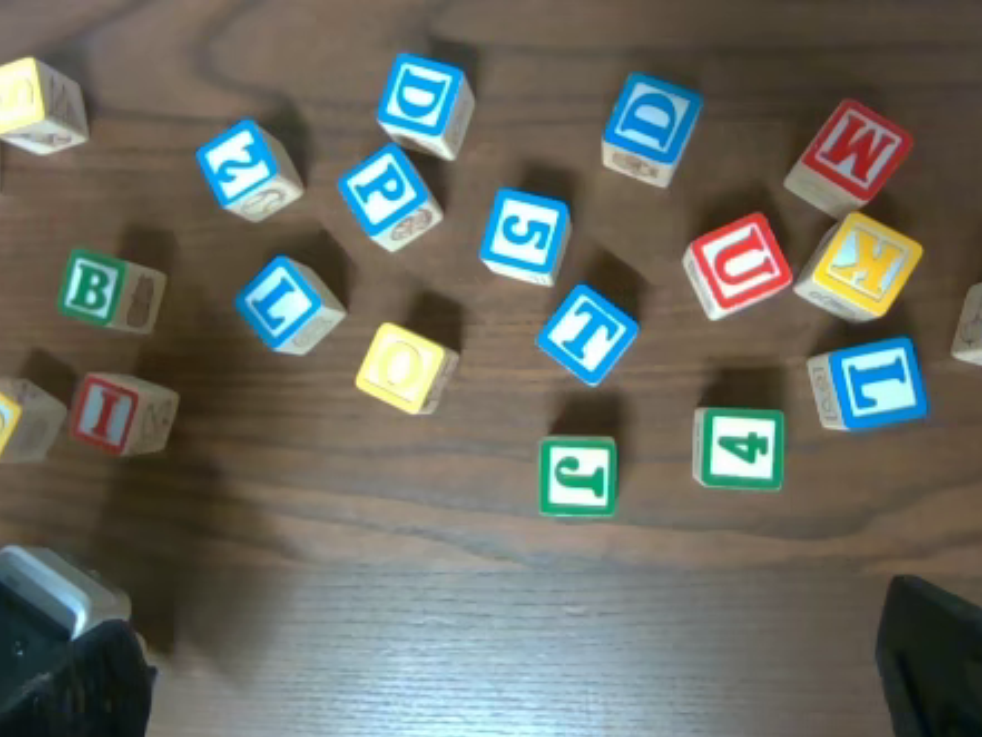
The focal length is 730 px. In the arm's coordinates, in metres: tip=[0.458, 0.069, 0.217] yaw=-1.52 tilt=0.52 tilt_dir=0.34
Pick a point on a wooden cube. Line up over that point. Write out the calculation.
Wooden cube: at (36, 119)
Spot straight below the gripper: (568, 518)
Error right in the image ~ -0.239 m
Error up in the image ~ 0.175 m
Image right, in the arm's axes = (cos(yaw), sin(yaw)) = (cos(-1.52), sin(-1.52)) = (0.051, -0.999)
Image up, in the arm's axes = (-sin(yaw), cos(yaw)) = (0.999, 0.051)
Move = error right * image right + error up * image up = -0.239 * (0.051, -0.999) + 0.175 * (0.999, 0.051) = (0.163, 0.248) m
New position = tip + move = (0.458, 0.069) + (0.163, 0.248) = (0.621, 0.317) m
Distance to move = sqrt(0.163**2 + 0.248**2) = 0.297 m
Lined up before moving (within 0.02 m)? 0.297 >= 0.02, so no
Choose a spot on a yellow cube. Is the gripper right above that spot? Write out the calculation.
Yellow cube: at (853, 279)
Spot straight below the gripper: (568, 518)
Error right in the image ~ 0.107 m
Error up in the image ~ 0.091 m
Image right, in the arm's axes = (cos(yaw), sin(yaw)) = (cos(-1.52), sin(-1.52)) = (0.051, -0.999)
Image up, in the arm's axes = (-sin(yaw), cos(yaw)) = (0.999, 0.051)
Move = error right * image right + error up * image up = 0.107 * (0.051, -0.999) + 0.091 * (0.999, 0.051) = (0.096, -0.102) m
New position = tip + move = (0.458, 0.069) + (0.096, -0.102) = (0.554, -0.033) m
Distance to move = sqrt(0.096**2 + (-0.102)**2) = 0.140 m
Lined up (within 0.02 m)? 0.140 >= 0.02, so no
